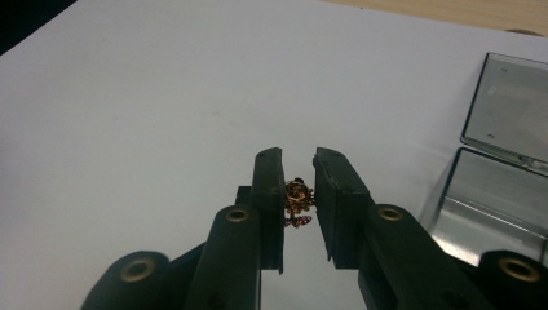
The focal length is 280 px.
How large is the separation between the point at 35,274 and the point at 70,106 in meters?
0.177

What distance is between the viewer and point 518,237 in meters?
0.156

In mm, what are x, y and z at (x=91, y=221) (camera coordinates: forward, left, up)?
(218, 142, -52)

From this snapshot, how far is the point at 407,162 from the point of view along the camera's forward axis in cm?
19.5

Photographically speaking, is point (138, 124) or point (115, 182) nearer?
point (115, 182)

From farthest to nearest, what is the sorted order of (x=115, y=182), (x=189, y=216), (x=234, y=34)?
(x=234, y=34), (x=115, y=182), (x=189, y=216)

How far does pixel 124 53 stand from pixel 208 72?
0.129 meters

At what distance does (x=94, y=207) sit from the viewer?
0.225 meters

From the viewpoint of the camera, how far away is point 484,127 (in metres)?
0.169

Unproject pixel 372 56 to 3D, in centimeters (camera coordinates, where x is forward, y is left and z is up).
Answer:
(25.7, -9.1, 9.0)

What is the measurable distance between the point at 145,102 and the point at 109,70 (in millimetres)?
88

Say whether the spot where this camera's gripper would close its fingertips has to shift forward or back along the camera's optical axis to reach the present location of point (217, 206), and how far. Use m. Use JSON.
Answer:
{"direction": "forward", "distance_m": 0.092}

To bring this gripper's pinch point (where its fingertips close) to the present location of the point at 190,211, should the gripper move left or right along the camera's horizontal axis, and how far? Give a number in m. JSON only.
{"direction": "left", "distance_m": 0.070}

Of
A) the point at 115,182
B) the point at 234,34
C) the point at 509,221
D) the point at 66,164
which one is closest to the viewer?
the point at 509,221

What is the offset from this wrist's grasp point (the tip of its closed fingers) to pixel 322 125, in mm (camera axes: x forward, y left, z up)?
(113, -30, 30)

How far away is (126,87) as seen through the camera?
30.1 cm

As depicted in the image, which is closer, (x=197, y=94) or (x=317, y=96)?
(x=317, y=96)

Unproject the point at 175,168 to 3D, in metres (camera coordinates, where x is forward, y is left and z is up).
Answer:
(0.230, 0.081, -0.011)

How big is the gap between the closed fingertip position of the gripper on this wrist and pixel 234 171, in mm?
113

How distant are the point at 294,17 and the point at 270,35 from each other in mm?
37

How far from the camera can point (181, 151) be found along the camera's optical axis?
0.781ft

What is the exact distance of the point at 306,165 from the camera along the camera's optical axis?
208 mm

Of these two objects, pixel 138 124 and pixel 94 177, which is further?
pixel 138 124

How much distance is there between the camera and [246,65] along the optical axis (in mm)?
283

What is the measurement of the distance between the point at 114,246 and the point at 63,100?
203 millimetres

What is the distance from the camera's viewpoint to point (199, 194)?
212 mm

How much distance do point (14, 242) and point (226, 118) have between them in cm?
19.4
